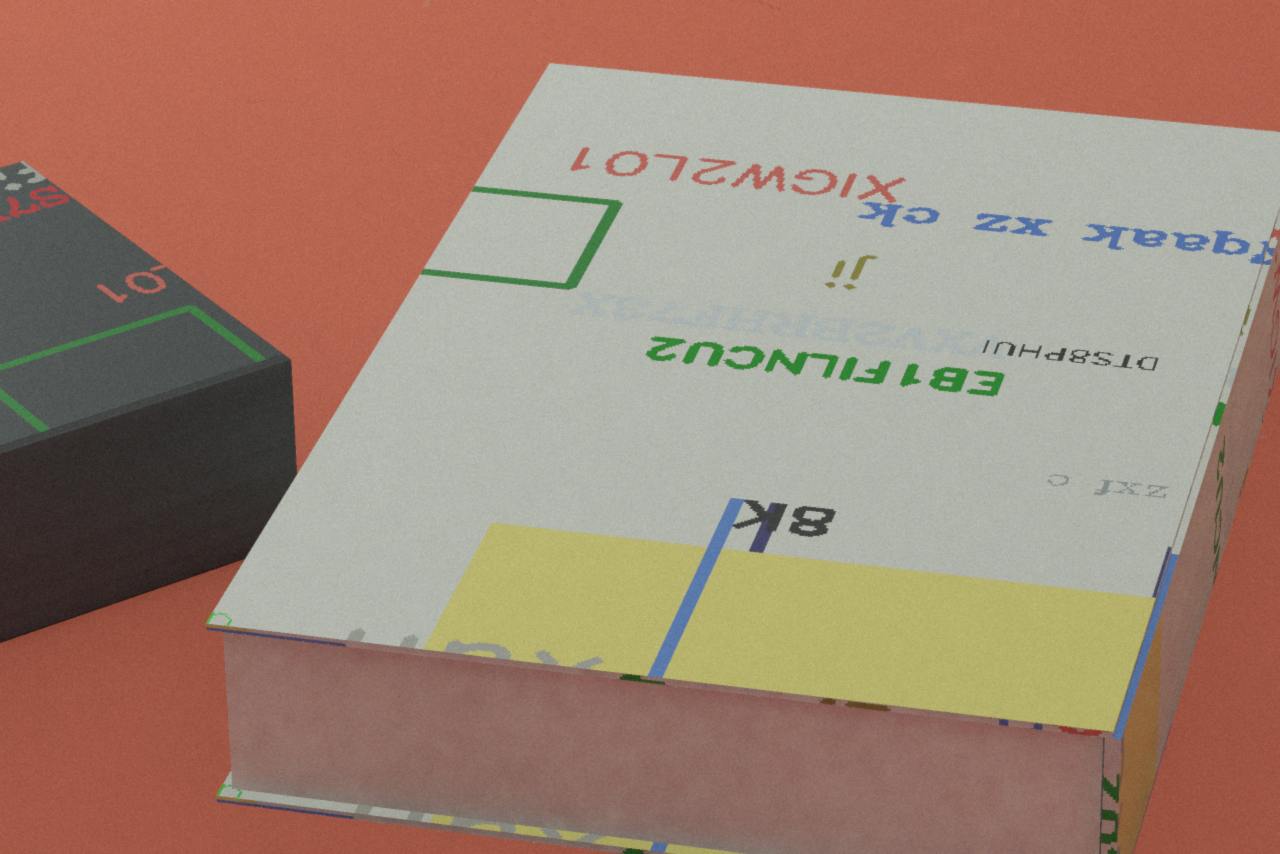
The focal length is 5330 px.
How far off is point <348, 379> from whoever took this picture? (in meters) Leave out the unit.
0.790
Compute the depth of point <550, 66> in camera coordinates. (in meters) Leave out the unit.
0.821
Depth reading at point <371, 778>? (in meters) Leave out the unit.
0.684
